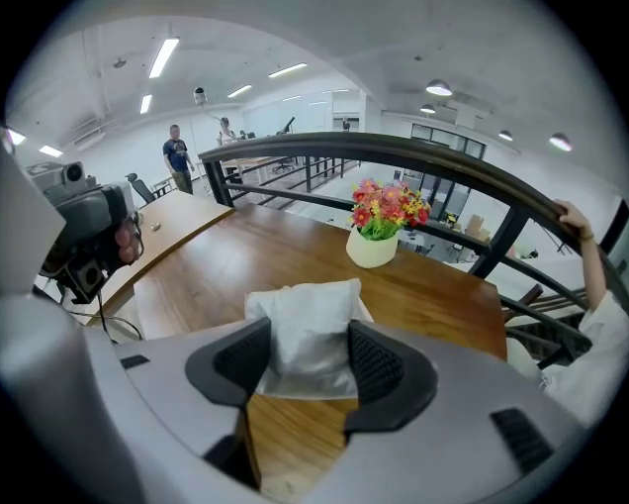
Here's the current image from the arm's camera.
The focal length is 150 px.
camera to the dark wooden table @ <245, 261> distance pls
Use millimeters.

I'd estimate 402 millimeters.

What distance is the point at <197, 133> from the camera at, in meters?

Somewhere near 4.114 meters.

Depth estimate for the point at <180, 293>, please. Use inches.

The camera is 12.5 inches from the point at <180, 293>.

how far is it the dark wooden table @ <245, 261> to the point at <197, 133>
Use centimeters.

767.2 centimeters or so.

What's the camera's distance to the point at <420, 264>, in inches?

Around 14.1 inches.

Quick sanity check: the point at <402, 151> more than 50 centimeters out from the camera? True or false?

false

